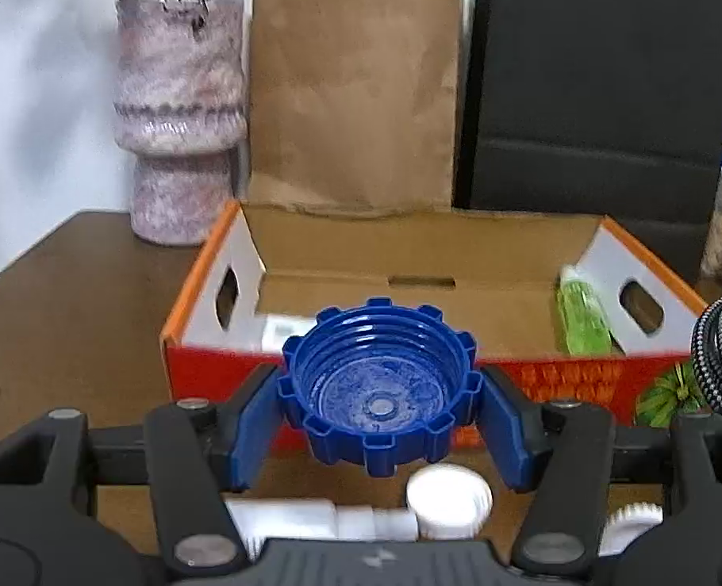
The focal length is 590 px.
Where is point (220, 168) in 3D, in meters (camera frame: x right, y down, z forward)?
(-0.140, -0.121, 0.564)

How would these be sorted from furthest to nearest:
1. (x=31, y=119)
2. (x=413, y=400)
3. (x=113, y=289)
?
(x=31, y=119)
(x=113, y=289)
(x=413, y=400)

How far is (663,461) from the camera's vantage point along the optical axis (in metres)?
0.095

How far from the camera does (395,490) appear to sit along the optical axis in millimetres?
299

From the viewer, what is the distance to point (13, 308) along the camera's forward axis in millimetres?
431

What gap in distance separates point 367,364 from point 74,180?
63.2cm

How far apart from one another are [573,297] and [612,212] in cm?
13.0

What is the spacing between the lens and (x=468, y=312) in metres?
0.478

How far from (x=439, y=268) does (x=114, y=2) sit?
46.0 cm

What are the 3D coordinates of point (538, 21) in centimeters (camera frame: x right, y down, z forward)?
(15.4, -23.3, 45.8)

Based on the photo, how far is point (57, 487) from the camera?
0.241ft

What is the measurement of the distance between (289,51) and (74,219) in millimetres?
309

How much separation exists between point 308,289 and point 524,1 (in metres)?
0.311

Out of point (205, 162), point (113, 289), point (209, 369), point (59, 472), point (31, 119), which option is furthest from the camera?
point (31, 119)

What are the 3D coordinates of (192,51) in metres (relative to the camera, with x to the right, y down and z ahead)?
(-0.151, -0.209, 0.476)

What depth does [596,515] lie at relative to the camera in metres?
0.068

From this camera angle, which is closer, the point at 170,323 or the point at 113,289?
the point at 170,323

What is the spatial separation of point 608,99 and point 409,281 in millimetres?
246

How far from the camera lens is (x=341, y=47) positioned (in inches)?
20.68

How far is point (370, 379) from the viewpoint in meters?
0.161

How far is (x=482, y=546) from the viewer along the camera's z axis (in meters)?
0.063

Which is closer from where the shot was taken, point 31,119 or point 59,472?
point 59,472

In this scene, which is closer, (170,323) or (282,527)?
(282,527)
